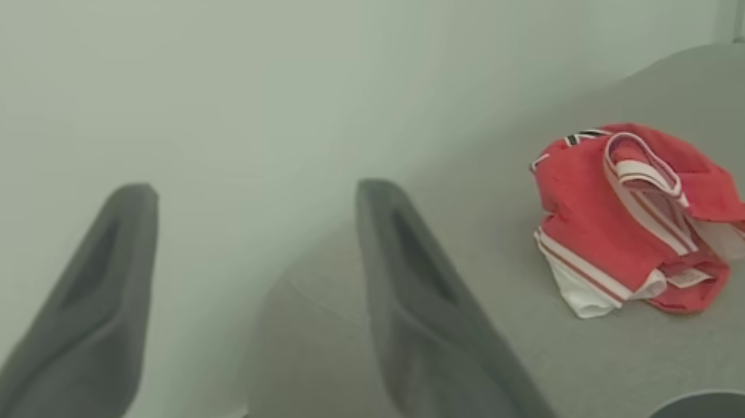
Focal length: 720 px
**Question:** I need the width of the clothing at (652, 223). Answer in m.
**Answer:** 0.158 meters

**Question:** depth of the clothing at (652, 223)
Answer in m.
**Answer:** 0.550 meters

